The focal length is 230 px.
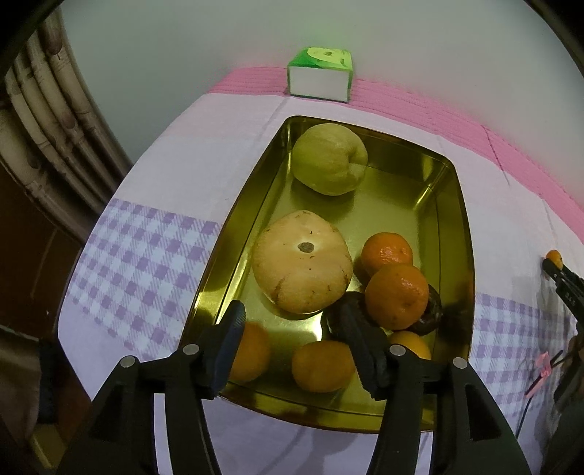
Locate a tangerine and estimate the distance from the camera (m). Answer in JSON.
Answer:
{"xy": [323, 365], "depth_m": 0.116}

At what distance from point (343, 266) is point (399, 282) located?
0.111ft

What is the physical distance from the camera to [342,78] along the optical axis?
10.02 inches

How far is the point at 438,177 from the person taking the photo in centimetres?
19.2

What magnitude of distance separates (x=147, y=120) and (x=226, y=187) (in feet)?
2.166

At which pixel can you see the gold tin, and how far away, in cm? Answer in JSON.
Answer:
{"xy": [453, 205], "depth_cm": 16.5}

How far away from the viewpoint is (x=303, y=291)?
12.0cm

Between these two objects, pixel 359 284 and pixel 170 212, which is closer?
pixel 359 284

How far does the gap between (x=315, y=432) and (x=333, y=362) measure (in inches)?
2.65

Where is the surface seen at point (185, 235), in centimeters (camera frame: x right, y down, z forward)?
(-9.8, -1.1, 18.9)

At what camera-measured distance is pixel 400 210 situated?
0.657 ft

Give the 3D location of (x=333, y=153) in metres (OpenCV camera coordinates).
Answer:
(0.031, -0.072, 0.160)

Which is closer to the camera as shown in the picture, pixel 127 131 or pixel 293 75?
pixel 293 75

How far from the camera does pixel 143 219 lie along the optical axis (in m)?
0.198

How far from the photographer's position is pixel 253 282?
17.0 centimetres

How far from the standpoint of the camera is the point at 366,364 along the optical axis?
0.071 meters

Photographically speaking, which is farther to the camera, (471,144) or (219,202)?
(471,144)

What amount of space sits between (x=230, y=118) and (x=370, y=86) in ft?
0.887

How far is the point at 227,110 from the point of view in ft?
0.923
